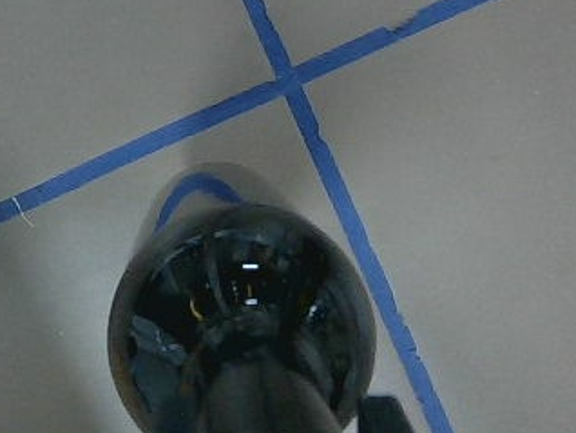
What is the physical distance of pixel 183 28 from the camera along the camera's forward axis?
0.416 metres

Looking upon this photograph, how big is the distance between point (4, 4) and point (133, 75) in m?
0.077

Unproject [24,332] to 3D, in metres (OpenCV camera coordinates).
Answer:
(-0.139, 0.061, 0.440)

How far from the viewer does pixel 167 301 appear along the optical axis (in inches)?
8.41

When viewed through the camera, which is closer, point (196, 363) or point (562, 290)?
point (196, 363)

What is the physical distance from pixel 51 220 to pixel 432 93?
20.5 centimetres

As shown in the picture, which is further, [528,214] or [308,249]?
[528,214]

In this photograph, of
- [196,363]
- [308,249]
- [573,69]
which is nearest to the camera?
[196,363]

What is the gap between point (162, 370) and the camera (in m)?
0.211

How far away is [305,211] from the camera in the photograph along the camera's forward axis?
42.6 cm

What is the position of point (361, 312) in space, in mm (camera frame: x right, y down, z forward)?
(20, 26, 233)

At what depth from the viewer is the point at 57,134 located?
42.6 cm

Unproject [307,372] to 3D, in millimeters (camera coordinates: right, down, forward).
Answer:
(4, 32, 181)

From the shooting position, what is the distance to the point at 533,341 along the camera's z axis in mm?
432

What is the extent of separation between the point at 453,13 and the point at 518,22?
0.031m

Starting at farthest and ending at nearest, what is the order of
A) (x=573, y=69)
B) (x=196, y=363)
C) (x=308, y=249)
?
(x=573, y=69) > (x=308, y=249) > (x=196, y=363)

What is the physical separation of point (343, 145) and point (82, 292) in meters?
0.155

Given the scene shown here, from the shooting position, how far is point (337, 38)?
41.5 centimetres

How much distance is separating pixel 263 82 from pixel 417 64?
77 millimetres

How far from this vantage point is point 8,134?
0.426 meters

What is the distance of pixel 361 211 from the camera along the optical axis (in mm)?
426

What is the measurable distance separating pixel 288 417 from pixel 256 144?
0.933ft
